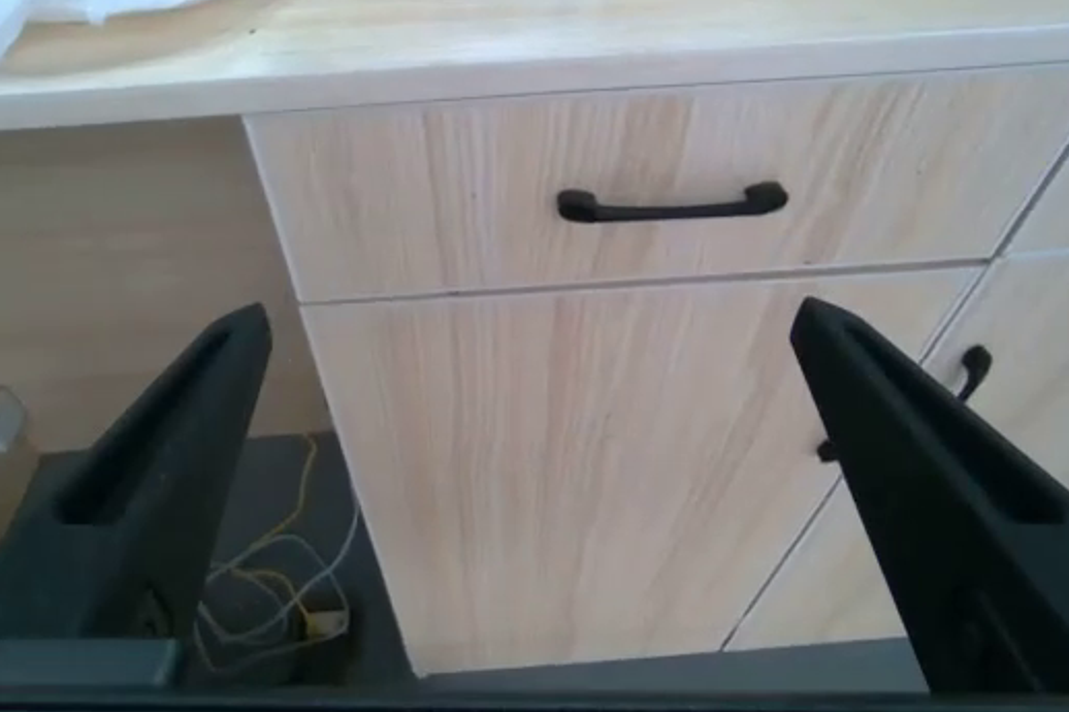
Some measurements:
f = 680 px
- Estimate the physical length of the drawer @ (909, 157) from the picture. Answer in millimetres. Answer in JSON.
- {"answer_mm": 468}
